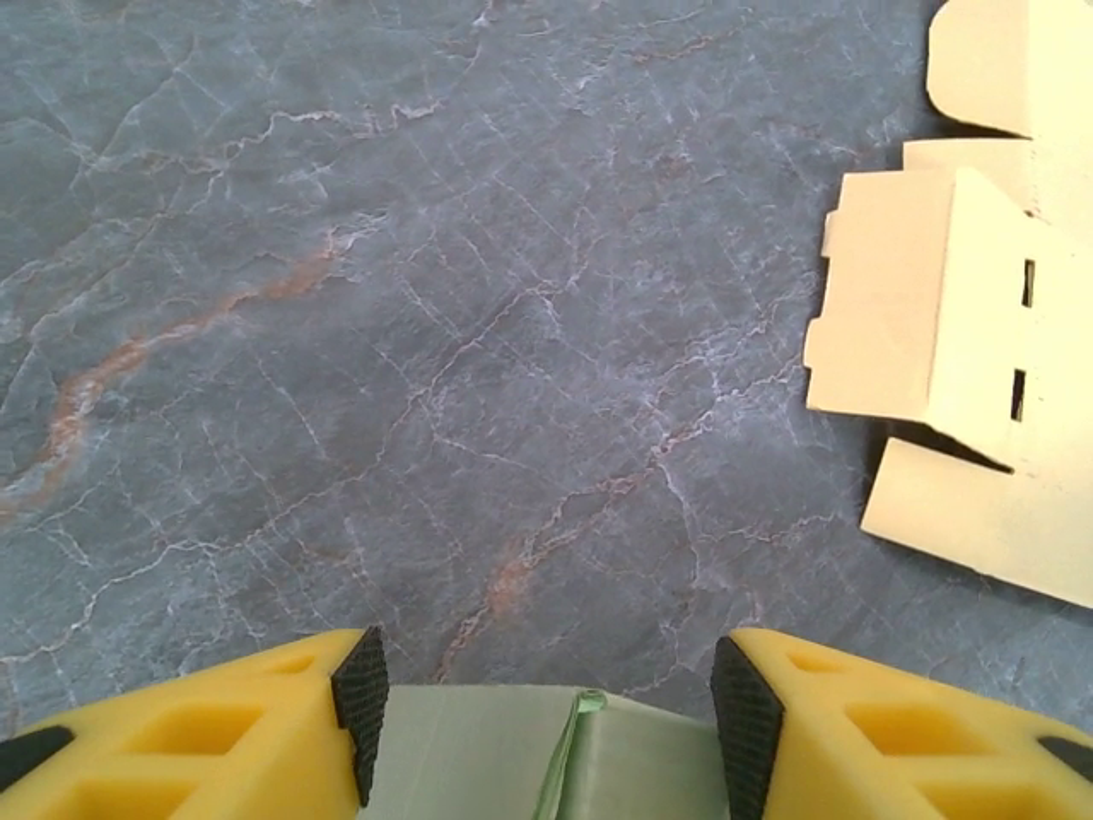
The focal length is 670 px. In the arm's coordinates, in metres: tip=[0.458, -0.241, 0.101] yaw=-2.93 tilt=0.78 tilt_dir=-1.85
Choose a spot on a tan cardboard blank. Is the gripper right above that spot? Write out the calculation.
Tan cardboard blank: at (958, 299)
Spot straight below the gripper: (404, 616)
Error right in the image ~ 0.180 m
Error up in the image ~ 0.099 m
Image right, in the arm's axes = (cos(yaw), sin(yaw)) = (cos(-2.93), sin(-2.93)) = (-0.978, -0.210)
Image up, in the arm's axes = (-sin(yaw), cos(yaw)) = (0.210, -0.978)
Move = error right * image right + error up * image up = 0.180 * (-0.978, -0.210) + 0.099 * (0.210, -0.978) = (-0.155, -0.135) m
Goal = tip + move = (0.458, -0.241) + (-0.155, -0.135) = (0.303, -0.376) m
Length of the move = sqrt((-0.155)**2 + (-0.135)**2) = 0.206 m
Lined up (within 0.02 m)? 0.206 >= 0.02, so no
